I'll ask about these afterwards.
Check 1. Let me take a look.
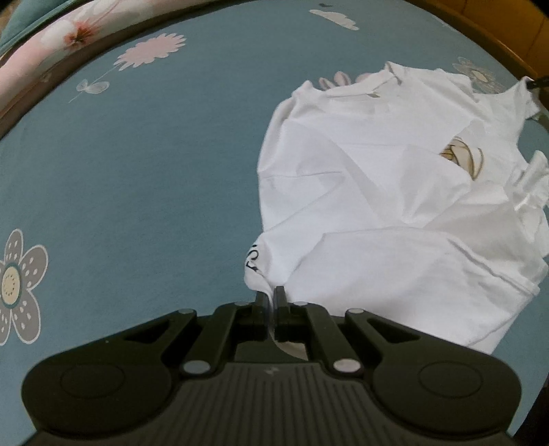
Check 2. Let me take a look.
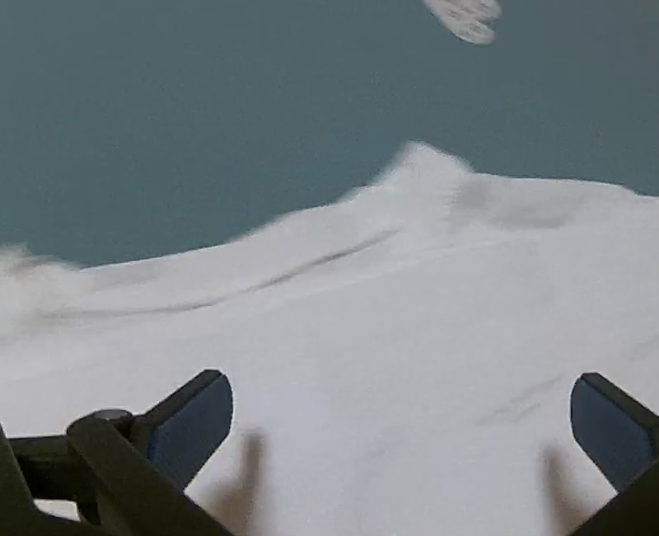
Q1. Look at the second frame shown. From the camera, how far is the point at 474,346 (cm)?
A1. 24.0

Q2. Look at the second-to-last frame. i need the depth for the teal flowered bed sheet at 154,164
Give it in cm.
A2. 25.2

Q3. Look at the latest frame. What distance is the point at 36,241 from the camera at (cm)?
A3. 25.3

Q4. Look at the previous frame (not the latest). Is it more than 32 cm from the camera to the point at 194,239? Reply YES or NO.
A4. NO

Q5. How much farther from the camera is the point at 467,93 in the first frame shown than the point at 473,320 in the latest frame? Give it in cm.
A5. 6.5

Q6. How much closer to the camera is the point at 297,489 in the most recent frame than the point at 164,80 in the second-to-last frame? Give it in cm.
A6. 11.2

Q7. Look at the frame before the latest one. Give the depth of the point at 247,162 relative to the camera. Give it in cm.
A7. 25.0

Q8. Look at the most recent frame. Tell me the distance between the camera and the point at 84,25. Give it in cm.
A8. 34.5

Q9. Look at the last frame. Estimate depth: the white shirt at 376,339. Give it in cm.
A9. 23.8

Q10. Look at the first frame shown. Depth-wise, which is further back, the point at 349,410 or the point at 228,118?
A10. point at 228,118

